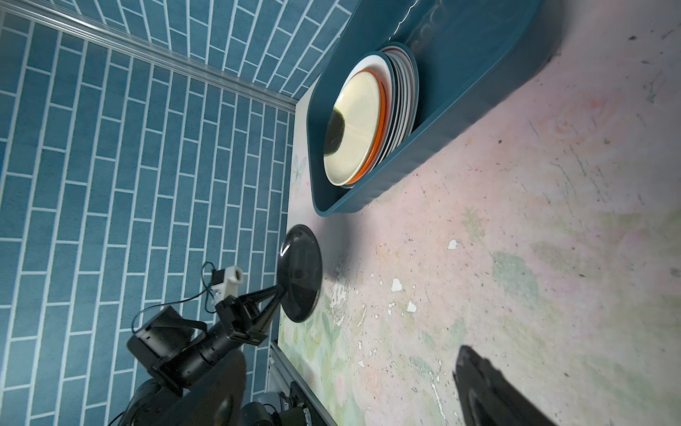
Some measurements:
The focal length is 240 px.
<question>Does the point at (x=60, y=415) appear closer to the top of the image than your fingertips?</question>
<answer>No.</answer>
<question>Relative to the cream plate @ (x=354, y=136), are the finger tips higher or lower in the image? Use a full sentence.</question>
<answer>The finger tips are lower in the image.</answer>
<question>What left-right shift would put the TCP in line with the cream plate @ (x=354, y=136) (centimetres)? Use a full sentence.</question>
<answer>With respect to the gripper tips, the lateral displacement of the cream plate @ (x=354, y=136) is 1.7 cm to the right.</answer>
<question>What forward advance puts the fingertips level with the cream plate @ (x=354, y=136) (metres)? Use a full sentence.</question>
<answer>The along-axis distance from the fingertips to the cream plate @ (x=354, y=136) works out to 0.319 m.</answer>
